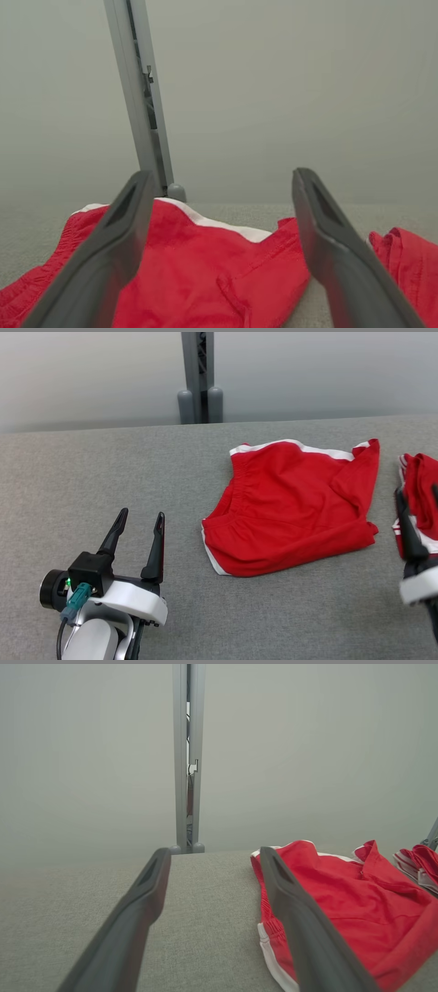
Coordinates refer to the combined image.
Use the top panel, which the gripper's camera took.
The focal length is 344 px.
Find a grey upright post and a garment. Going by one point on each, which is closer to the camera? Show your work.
Grey upright post: at (129, 46), depth ≈ 63.3 cm
Garment: at (164, 296), depth ≈ 25.5 cm
Comparison: 25.5 < 63.3
Closer to the camera: garment
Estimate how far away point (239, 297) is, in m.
0.25
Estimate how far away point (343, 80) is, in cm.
58.1
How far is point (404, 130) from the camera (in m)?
0.59
